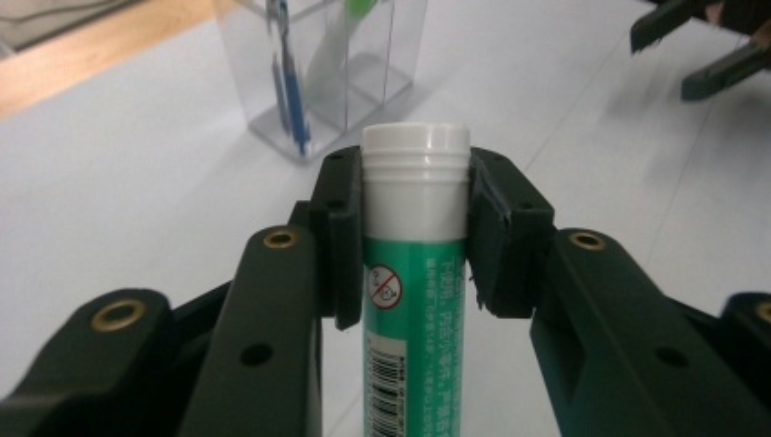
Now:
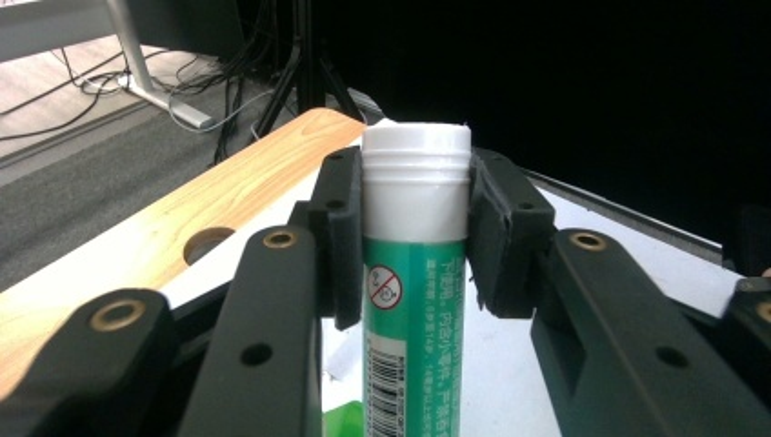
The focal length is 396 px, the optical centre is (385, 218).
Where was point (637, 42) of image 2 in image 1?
out of view
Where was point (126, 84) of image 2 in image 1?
out of view
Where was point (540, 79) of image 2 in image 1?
out of view
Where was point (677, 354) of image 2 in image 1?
on the gripper
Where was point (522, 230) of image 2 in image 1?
on the gripper
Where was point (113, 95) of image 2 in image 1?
out of view
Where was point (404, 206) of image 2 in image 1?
moved
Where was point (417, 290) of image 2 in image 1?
moved
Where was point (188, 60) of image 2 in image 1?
out of view
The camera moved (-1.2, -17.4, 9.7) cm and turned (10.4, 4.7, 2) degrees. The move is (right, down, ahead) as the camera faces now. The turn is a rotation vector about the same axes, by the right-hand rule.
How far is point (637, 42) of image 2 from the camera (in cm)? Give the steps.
Same point in image 1: out of view, so can't triangulate
Depth by eye ≈ 90.4 cm
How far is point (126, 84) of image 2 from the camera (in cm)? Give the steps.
Same point in image 1: out of view, so can't triangulate
Depth by eye ≈ 154.4 cm
